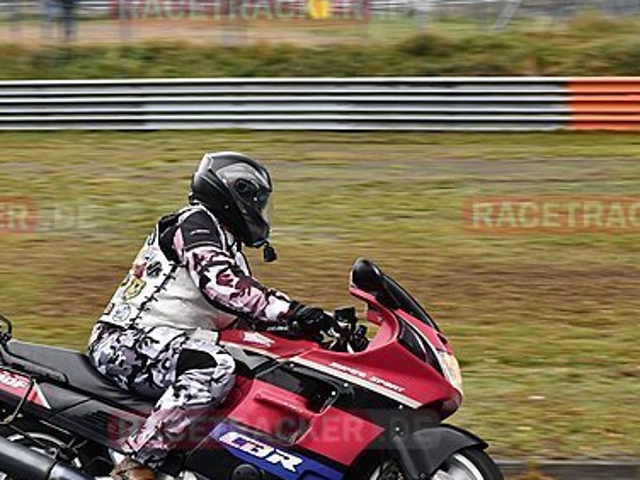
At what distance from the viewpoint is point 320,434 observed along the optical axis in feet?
22.0

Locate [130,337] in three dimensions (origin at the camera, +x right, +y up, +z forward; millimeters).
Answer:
(-859, -443, 6919)

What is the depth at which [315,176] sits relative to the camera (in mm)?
20924

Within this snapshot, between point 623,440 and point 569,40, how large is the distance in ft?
53.6

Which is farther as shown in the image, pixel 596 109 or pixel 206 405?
pixel 596 109

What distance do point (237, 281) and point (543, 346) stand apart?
5.97 metres

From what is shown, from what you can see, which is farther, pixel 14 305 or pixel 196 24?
pixel 196 24

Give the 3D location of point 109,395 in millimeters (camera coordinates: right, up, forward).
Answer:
(-955, -708, 6945)

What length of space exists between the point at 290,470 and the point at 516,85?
58.1ft

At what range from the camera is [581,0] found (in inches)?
987

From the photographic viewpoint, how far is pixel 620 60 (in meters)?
24.7

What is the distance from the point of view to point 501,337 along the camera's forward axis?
41.0ft

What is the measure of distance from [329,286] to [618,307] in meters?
2.63

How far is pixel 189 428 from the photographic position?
266 inches

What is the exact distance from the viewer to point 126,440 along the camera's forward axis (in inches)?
271

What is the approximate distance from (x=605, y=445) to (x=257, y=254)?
6.24 metres

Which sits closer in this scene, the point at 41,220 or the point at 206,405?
the point at 206,405

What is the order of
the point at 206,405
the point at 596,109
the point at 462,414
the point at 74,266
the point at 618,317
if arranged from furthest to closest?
the point at 596,109 > the point at 74,266 > the point at 618,317 > the point at 462,414 > the point at 206,405

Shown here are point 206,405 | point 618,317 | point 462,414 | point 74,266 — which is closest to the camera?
point 206,405

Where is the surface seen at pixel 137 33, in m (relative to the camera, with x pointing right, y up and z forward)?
(-3.25, 3.67, 27.25)

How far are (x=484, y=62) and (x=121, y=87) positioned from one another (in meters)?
5.92

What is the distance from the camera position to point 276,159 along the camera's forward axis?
22.3 metres

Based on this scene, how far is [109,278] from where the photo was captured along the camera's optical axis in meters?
15.1
